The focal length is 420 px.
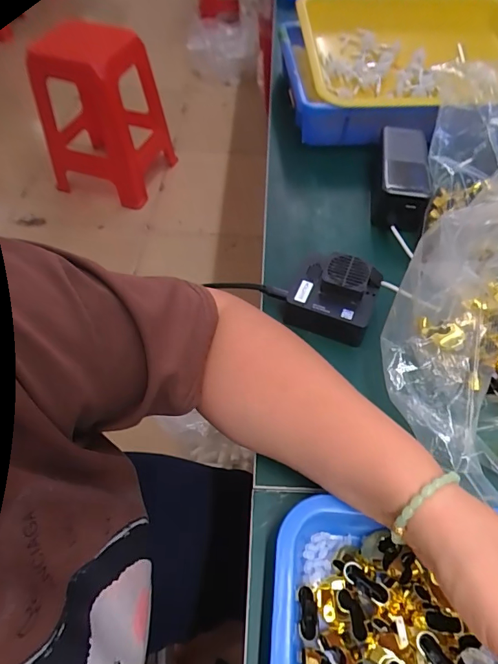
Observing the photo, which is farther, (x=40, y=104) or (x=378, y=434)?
(x=40, y=104)

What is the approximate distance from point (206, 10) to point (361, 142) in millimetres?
2244

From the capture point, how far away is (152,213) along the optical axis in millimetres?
1597

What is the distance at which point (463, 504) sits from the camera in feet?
0.71

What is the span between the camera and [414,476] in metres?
0.23

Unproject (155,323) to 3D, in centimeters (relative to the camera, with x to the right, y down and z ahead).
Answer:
(-6.0, -0.5, 27.4)

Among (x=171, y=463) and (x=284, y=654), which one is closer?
(x=284, y=654)

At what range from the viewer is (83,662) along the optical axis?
23.1 centimetres

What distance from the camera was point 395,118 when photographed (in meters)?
0.52

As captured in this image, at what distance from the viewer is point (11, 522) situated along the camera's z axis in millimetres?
221

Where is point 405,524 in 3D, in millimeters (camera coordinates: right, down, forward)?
(86, 106, 226)

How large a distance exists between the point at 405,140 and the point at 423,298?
0.769 feet

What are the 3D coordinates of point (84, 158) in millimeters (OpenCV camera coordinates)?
(-590, -621, 1543)

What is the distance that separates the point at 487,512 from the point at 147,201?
62.67 inches

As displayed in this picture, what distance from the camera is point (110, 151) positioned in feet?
5.01

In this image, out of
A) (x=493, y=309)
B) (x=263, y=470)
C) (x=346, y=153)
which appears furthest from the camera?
(x=346, y=153)

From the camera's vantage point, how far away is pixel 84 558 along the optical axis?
0.26 meters

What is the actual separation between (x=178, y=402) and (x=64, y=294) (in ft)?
0.38

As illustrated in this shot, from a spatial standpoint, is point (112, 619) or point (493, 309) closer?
point (112, 619)

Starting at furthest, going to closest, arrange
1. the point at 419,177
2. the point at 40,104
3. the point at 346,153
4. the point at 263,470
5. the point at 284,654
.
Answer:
1. the point at 40,104
2. the point at 346,153
3. the point at 419,177
4. the point at 263,470
5. the point at 284,654

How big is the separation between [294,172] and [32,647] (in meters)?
0.52

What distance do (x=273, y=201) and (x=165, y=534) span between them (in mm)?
457

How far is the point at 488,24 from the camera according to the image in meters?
0.65
